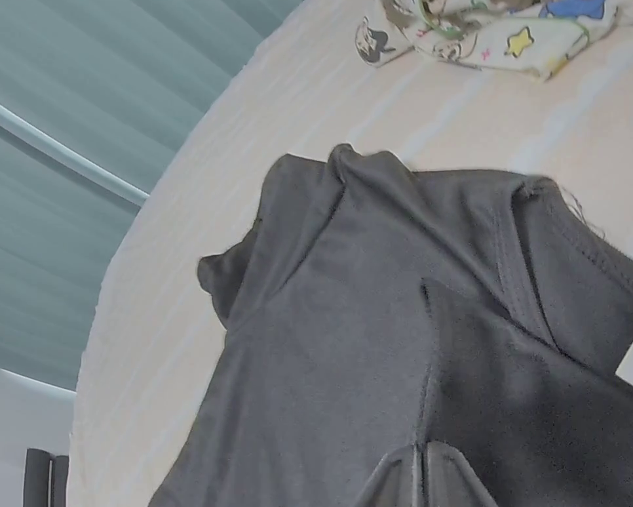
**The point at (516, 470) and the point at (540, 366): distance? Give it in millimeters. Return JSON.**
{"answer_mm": 38}

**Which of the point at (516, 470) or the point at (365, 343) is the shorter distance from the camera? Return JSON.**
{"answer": "point at (516, 470)"}

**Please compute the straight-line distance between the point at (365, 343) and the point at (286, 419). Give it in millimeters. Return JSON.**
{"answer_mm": 72}

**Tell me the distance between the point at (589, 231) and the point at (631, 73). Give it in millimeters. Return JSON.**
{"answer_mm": 101}

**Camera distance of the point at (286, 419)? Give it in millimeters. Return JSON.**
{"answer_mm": 192}

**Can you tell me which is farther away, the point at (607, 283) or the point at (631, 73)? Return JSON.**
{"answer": "point at (631, 73)"}

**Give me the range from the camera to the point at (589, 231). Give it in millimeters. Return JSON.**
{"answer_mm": 105}

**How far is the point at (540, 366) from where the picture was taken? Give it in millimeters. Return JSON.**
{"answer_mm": 99}

